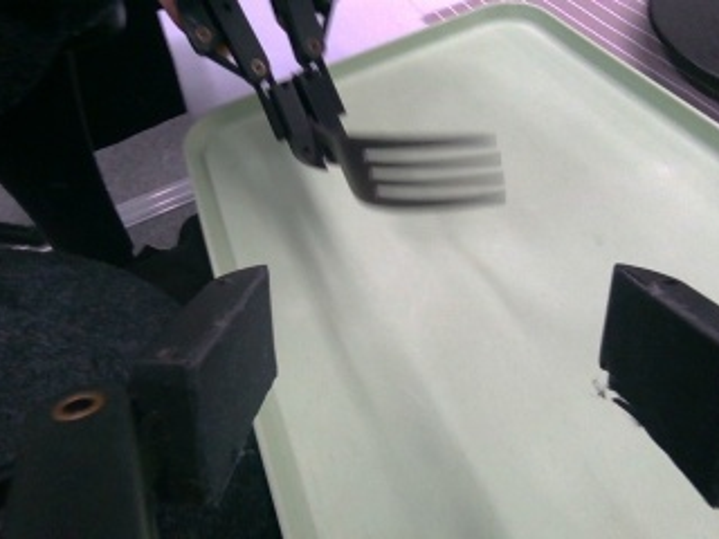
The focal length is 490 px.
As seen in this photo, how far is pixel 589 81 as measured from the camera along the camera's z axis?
294 millimetres

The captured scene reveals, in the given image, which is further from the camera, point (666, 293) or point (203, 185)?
point (203, 185)

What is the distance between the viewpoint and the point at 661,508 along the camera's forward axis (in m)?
0.16

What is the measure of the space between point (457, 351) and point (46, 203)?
0.41 metres

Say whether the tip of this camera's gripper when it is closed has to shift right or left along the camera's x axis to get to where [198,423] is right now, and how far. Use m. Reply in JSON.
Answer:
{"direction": "left", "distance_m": 0.039}

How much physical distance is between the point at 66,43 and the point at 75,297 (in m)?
0.17

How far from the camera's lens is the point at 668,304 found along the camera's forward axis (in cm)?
8.0

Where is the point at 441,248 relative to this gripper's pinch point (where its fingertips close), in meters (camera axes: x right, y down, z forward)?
(0.025, -0.017, 0.134)

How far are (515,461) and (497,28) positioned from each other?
30.4cm

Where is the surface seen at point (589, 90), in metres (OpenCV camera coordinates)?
(0.142, -0.110, 0.290)

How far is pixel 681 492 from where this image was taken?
16.2cm

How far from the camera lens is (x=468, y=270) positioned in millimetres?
234

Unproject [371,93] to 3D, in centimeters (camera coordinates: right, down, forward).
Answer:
(0.9, -12.0, 33.2)

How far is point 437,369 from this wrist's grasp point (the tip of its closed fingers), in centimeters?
10.5

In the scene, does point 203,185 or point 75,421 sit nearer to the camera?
point 75,421

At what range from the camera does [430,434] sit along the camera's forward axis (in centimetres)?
19.3

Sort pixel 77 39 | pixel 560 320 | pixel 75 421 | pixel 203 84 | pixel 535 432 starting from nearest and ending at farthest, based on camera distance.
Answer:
pixel 75 421 < pixel 535 432 < pixel 560 320 < pixel 77 39 < pixel 203 84

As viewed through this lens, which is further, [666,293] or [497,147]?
[497,147]

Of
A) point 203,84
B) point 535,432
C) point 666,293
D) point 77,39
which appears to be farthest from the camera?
point 203,84

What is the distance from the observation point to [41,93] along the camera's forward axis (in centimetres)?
38.5

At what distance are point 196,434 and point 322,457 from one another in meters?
0.14

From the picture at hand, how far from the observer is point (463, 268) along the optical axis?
0.24m

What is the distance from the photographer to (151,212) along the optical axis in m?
1.38

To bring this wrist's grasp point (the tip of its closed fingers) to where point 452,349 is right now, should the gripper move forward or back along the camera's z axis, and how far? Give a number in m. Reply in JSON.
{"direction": "forward", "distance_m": 0.101}

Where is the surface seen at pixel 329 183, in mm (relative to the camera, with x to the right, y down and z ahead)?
(-17, -51, 290)

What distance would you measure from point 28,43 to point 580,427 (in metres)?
0.37

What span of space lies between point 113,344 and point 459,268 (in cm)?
16.8
